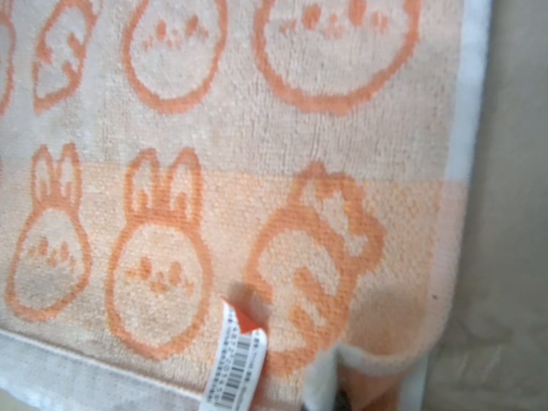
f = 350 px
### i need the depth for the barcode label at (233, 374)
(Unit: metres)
It's 0.112 metres away.

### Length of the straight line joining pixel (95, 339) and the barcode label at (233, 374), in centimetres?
Looks like 6.3 centimetres.

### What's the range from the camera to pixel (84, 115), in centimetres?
I'd say 15.2 centimetres.

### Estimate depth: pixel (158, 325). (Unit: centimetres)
I'd estimate 12.9 centimetres.

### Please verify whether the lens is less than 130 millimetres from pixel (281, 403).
yes

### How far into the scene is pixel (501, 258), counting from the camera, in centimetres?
It's about 8.1 centimetres away.

